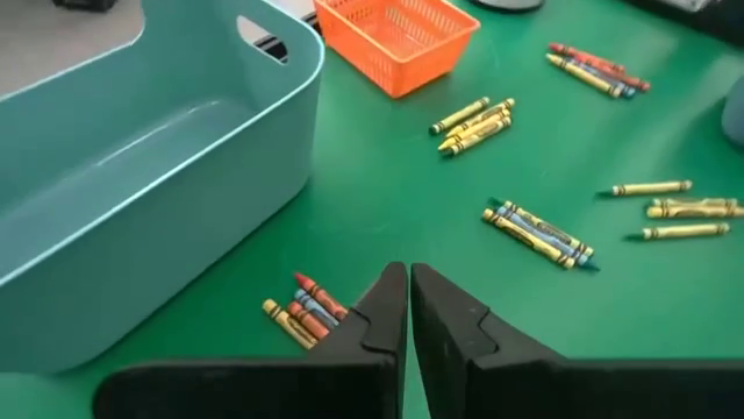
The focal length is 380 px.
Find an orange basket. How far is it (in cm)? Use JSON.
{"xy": [401, 38], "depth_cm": 44.5}
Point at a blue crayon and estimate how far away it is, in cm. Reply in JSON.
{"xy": [306, 300], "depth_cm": 26.5}
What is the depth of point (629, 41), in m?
0.475
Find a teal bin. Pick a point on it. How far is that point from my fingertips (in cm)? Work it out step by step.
Where the fingertips would meet: at (410, 278), depth ≈ 11.0 cm
Teal bin: at (156, 143), depth ≈ 33.6 cm
Ahead = object depth − fingertip depth = 33.6 − 11.0 = 22.6 cm
Right of the fingertips ≈ -20.7 cm
Down from the fingertips ≈ -8.1 cm
Distance = √(ahead² + right² + down²) = √(22.6² + (-20.7)² + (-8.1)²) = 31.7 cm
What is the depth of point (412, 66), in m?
0.358
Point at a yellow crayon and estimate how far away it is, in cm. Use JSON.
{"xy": [291, 325], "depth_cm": 25.5}
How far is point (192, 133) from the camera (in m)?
0.345
